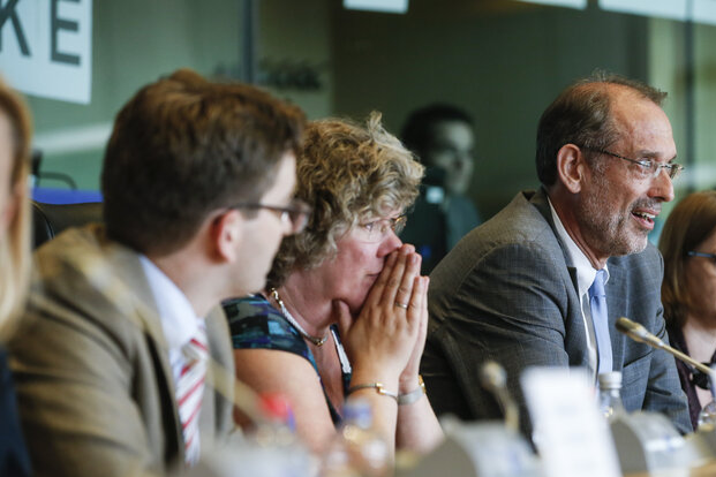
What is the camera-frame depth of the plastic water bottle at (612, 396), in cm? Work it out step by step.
Edge pixels: (607, 372), (610, 421)
True span across the line of sight: about 6.2 cm
Apparent span = sqrt((610 - 607)^2 + (421 - 372)^2) = 49 px
Focal length: about 4410 px
Depth = focal length * true span / apparent span = 4410 * 6.2 / 49 = 558.0 cm
